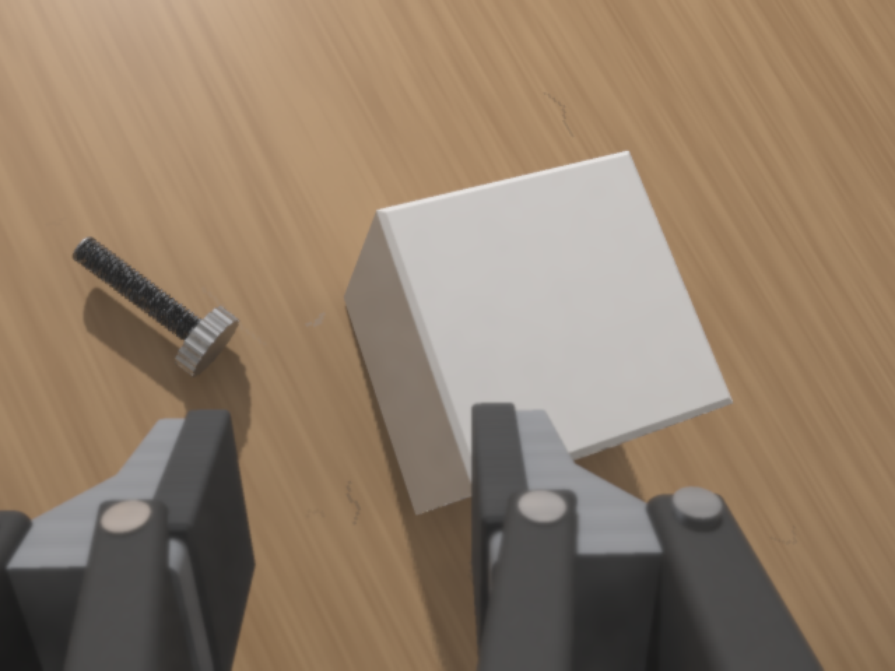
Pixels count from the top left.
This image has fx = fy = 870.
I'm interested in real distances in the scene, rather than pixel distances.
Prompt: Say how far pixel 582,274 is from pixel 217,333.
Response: 0.069 m

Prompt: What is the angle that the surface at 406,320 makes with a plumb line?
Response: 0°

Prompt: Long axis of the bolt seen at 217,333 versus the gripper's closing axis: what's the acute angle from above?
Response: 37°

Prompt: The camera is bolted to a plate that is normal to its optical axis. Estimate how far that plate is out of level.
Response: 21°

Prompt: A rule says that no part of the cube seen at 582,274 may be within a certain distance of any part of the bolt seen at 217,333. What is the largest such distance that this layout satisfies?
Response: 0.023 m

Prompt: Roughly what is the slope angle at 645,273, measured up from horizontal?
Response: 0°

